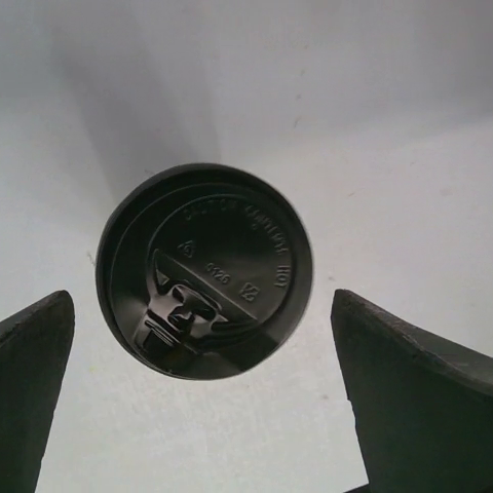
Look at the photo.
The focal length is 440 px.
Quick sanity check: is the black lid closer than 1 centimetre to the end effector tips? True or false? false
